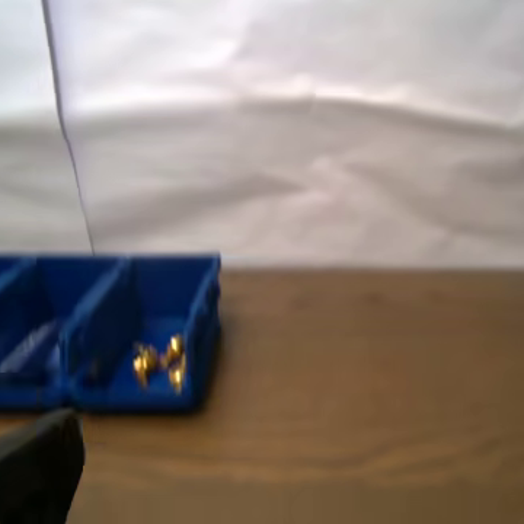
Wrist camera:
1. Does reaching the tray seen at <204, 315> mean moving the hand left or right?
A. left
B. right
A
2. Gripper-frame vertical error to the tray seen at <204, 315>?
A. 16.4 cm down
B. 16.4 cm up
A
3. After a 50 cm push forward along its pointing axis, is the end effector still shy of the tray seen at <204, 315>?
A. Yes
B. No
B
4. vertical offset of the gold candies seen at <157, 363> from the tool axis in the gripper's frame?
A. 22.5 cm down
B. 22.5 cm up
A
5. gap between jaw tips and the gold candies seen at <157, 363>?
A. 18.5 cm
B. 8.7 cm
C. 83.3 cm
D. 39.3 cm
D
